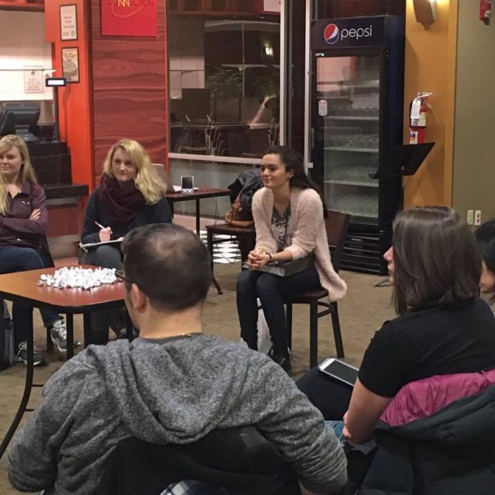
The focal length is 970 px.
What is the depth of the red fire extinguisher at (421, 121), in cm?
730.9
